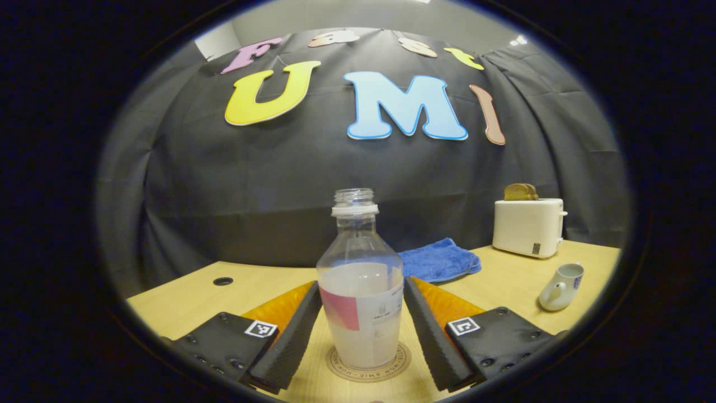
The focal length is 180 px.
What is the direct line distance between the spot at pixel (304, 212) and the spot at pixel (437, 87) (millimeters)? 711 mm
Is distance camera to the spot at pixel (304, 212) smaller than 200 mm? no
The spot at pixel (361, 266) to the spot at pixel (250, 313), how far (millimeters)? 84 mm
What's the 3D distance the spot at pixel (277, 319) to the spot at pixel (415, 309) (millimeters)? 91 mm
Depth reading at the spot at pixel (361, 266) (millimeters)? 112 mm
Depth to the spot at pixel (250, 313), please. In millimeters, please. 78 mm
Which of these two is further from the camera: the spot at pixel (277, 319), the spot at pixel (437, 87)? the spot at pixel (437, 87)
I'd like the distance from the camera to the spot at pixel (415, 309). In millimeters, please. 99 mm
